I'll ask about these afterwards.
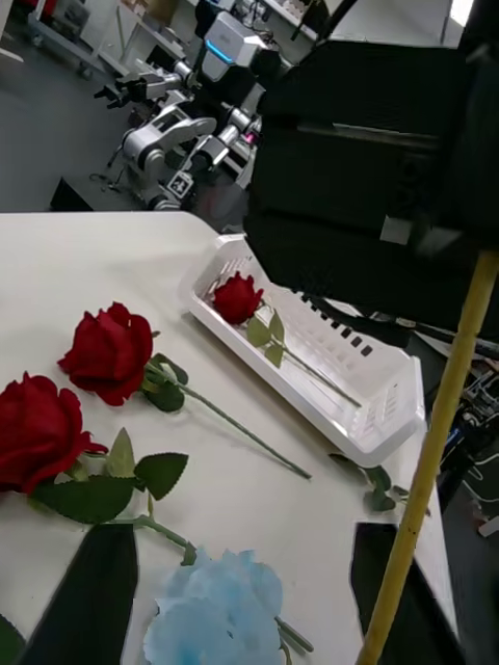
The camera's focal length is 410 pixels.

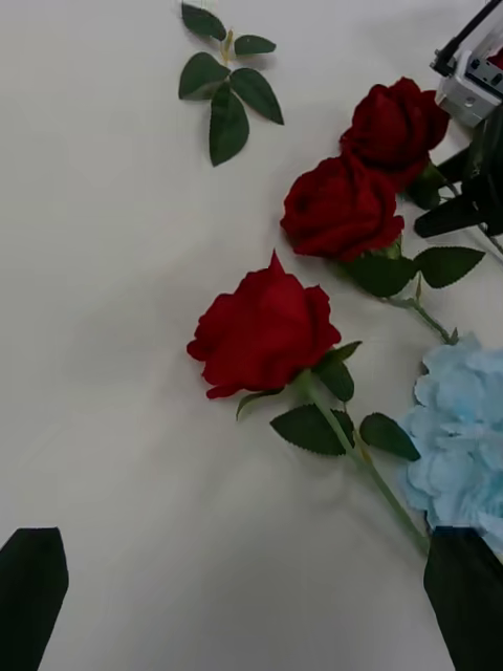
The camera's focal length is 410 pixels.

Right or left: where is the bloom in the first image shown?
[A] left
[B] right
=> [A]
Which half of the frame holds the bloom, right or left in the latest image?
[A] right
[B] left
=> [A]
